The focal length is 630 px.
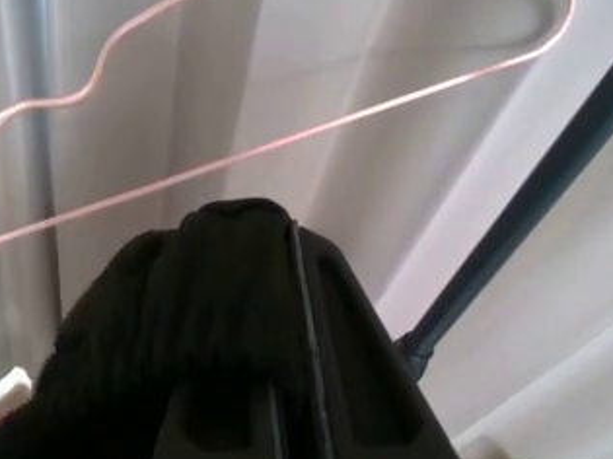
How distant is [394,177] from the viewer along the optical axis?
60.5 cm

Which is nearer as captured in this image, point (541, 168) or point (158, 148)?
point (541, 168)

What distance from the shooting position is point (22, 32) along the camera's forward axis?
0.56 metres

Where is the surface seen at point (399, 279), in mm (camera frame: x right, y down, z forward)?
(102, 57, 713)

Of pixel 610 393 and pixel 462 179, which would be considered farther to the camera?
pixel 610 393

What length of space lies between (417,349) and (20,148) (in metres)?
0.48

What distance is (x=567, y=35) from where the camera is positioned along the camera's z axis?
468 millimetres

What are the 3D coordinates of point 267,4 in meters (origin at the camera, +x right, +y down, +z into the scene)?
(-0.031, -0.174, 0.499)

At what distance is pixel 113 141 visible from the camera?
650 mm

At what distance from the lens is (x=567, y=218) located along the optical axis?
59.6cm

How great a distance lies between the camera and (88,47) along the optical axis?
1.840 feet

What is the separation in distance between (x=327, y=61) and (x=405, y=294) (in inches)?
12.21

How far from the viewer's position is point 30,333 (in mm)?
979

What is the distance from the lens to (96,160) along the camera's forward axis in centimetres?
68.3

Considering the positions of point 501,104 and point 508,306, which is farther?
point 508,306

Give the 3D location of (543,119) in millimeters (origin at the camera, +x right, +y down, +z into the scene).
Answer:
(182, -84, 518)

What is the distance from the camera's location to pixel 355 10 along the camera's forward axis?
1.613 ft

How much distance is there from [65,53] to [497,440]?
0.78 m

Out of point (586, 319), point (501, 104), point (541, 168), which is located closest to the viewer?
point (541, 168)

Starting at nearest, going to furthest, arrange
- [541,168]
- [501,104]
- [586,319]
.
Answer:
[541,168] < [501,104] < [586,319]

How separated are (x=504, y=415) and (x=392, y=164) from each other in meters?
0.47

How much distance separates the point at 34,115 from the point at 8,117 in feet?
0.08

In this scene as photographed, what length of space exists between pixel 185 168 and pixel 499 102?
1.028 ft
